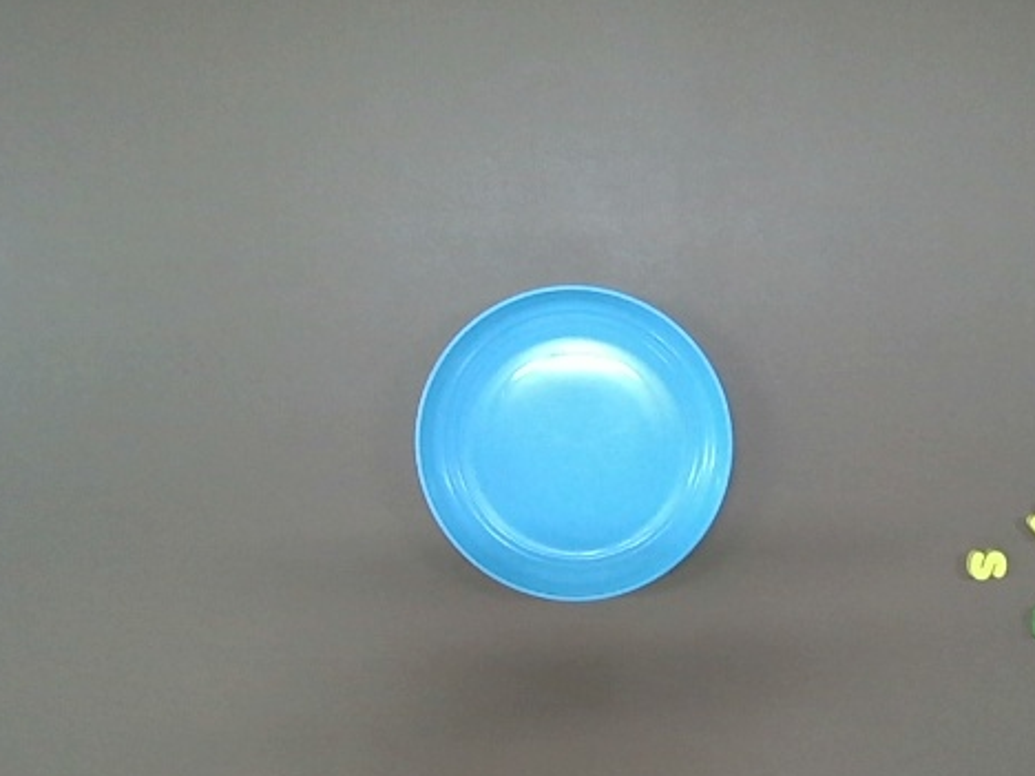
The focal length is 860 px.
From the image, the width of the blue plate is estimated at 19.7 centimetres.
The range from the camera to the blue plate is 55.5 centimetres.
